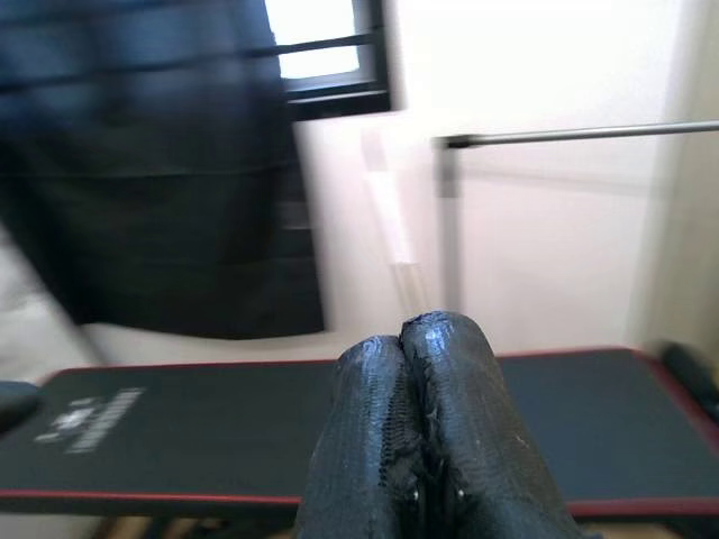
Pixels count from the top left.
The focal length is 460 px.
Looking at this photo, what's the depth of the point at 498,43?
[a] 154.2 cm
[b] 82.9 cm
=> [b]
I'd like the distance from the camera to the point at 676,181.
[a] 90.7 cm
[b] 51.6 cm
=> [a]
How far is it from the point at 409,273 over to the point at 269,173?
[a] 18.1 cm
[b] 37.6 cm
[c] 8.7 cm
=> [b]
